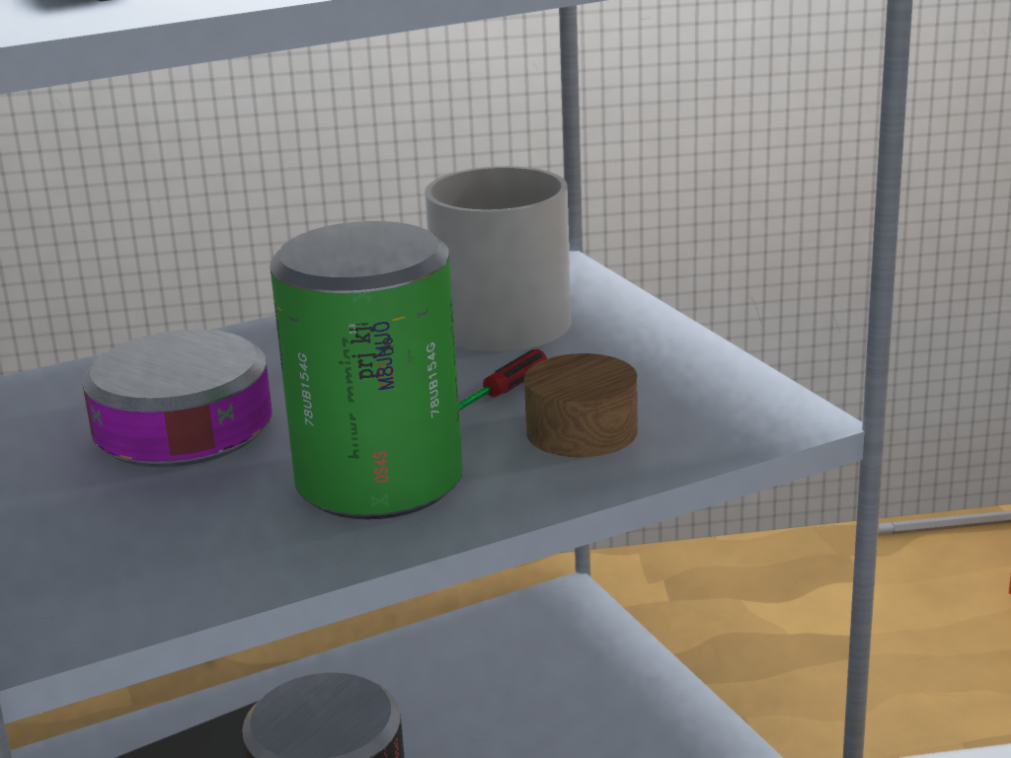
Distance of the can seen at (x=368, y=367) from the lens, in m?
About 0.634 m.
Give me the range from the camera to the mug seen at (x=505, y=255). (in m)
About 0.797 m.
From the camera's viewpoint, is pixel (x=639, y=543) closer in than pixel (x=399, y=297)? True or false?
False.
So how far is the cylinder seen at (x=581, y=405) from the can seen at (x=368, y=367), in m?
About 0.111 m.
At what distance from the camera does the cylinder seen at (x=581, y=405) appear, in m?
About 0.699 m.
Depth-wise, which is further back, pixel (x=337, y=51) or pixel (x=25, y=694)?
Pixel (x=337, y=51).
